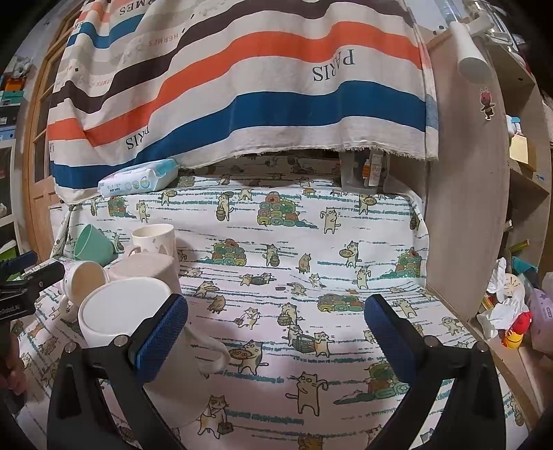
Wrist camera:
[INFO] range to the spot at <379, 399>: 136 millimeters.
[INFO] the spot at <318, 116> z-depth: 357 millimeters.
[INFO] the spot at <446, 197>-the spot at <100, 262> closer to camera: The spot at <446, 197>.
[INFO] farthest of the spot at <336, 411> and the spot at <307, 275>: The spot at <307, 275>.
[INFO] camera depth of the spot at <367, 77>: 248 millimeters.
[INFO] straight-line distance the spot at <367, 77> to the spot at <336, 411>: 430 millimeters.
